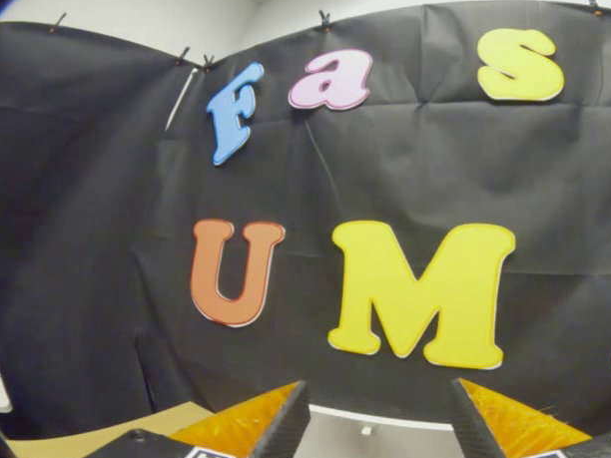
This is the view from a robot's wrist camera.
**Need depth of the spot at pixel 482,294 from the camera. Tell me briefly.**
47.9cm.

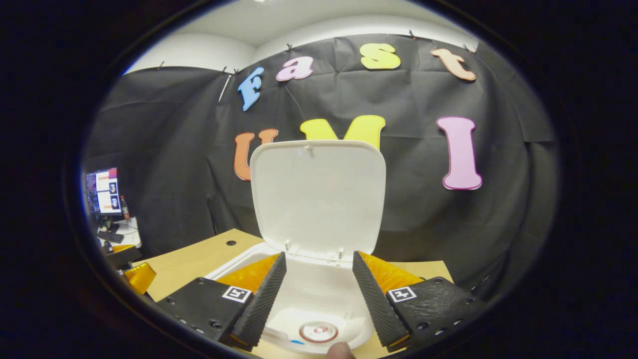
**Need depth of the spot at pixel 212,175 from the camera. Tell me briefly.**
93.0cm.

